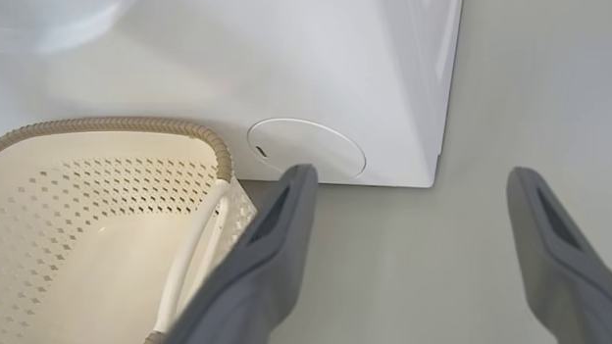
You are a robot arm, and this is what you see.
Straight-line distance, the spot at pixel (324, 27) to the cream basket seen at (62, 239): 0.39 m.
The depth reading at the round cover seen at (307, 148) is 0.40 m.
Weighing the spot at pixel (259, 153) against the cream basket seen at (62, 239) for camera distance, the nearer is the spot at pixel (259, 153).
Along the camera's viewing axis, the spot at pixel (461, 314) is 0.36 m out.
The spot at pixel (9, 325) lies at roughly 0.49 m from the camera.
